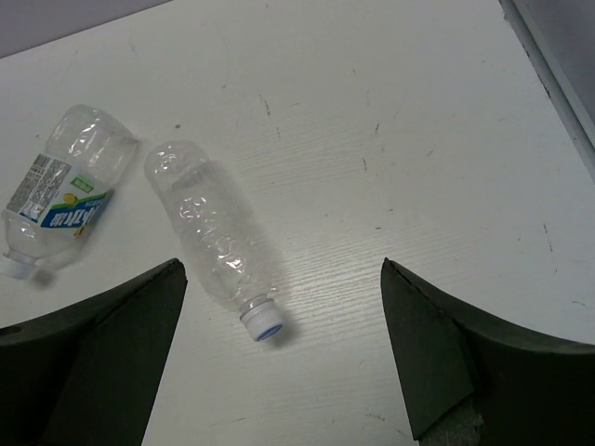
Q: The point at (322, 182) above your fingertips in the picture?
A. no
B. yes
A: B
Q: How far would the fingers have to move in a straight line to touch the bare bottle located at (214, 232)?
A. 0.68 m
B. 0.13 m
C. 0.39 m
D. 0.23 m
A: D
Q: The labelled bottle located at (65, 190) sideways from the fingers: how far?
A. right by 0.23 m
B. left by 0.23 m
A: B
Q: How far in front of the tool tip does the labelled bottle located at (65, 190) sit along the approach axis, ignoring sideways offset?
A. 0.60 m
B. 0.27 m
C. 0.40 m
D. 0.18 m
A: D
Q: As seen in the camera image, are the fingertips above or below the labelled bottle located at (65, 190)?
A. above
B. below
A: B
